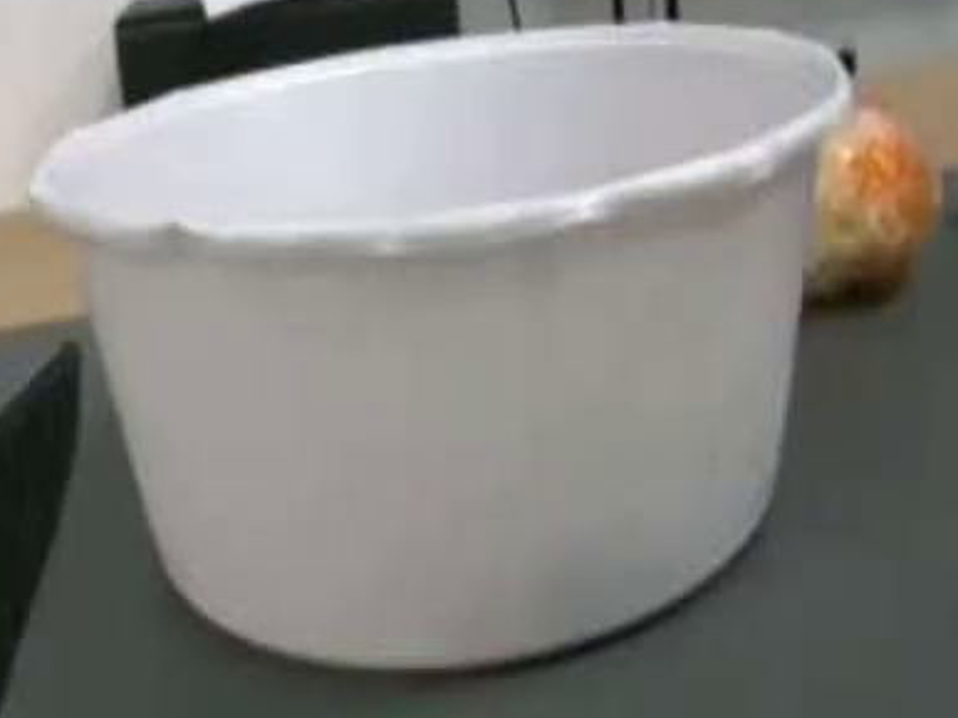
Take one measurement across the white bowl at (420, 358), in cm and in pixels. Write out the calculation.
Real size ≈ 17.6 cm
Edges: (115, 402), (799, 304)
Size in pixels = √((799 - 115)² + (402 - 304)²) = 691 px
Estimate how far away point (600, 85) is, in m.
0.425
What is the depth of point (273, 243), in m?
0.246
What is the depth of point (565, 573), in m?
0.293
